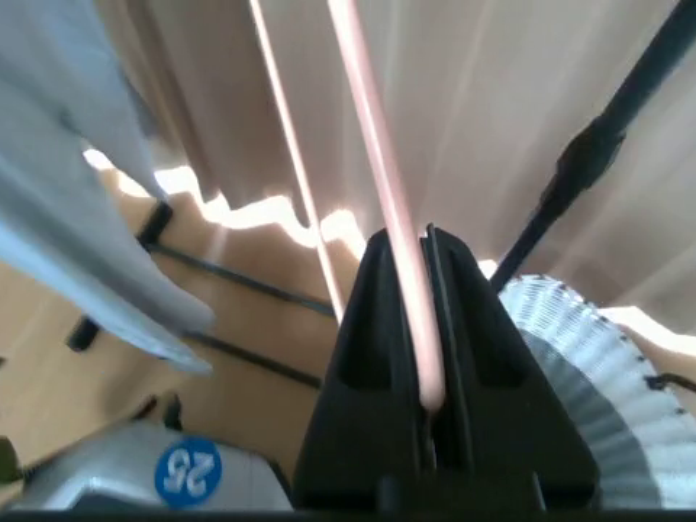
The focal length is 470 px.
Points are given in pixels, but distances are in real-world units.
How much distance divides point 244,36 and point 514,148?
0.465m

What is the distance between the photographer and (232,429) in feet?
3.105

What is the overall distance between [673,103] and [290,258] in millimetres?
772

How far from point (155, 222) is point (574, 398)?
944 mm

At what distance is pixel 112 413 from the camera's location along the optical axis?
96.0 cm

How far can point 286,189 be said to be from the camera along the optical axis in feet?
3.431

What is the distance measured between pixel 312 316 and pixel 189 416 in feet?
1.032

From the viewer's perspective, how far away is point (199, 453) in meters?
0.682

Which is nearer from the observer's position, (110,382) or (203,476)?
(203,476)

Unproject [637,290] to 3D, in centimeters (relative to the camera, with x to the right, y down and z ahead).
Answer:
(64.6, 6.6, 100.5)

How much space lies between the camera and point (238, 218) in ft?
3.668

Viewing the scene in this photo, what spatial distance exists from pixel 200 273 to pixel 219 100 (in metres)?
0.402

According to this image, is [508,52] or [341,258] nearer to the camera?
[508,52]

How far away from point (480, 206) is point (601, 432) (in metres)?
0.478

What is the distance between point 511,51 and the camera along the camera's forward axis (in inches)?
24.30

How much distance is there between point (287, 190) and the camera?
3.457 ft

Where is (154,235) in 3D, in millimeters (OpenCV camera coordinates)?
(-435, -58, 1097)

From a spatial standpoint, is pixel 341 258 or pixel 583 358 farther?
pixel 341 258

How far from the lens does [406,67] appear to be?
67.8cm

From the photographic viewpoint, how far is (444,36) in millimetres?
617

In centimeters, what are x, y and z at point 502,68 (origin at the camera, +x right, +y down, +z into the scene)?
(21.7, -27.0, 64.5)
